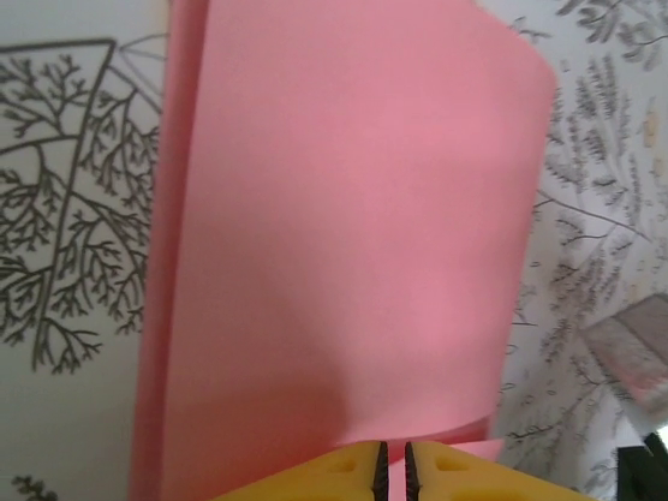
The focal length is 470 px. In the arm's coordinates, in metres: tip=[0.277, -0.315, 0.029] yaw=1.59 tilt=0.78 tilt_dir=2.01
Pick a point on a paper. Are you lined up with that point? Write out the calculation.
Paper: pixel (350, 216)
Spot straight below the gripper: (349, 433)
Error right in the image ≈ 0.001 m
Error up in the image ≈ 0.048 m
Image right, in the arm's axes = (cos(yaw), sin(yaw)) = (cos(1.59), sin(1.59)) = (-0.019, 1.000)
Image up, in the arm's axes = (-sin(yaw), cos(yaw)) = (-1.000, -0.019)
Move = error right × image right + error up × image up = 0.001 × (-0.019, 1.000) + 0.048 × (-1.000, -0.019) = (-0.048, 0.000) m
Goal = tip + move = (0.277, -0.315) + (-0.048, 0.000) = (0.229, -0.315) m
Length of the move = √((-0.048)² + 0.000²) = 0.048 m
Lined up (within 0.02 m)? 0.048 ≥ 0.02, so no
